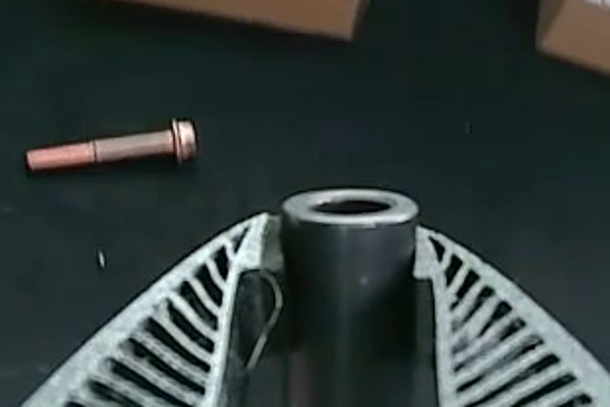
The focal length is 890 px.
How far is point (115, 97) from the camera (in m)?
0.45
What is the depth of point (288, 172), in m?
0.44
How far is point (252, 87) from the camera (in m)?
0.47
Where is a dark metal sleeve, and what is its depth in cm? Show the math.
Location: (349, 240)
Endpoints: (290, 332), (414, 334)
Span in the image = √((414 − 290)² + (334 − 332)²) = 124 px
Actual span ≈ 1.8 cm
Depth = focal length × actual span ÷ span in the image = 890 × 1.8 ÷ 124 = 12.9 cm
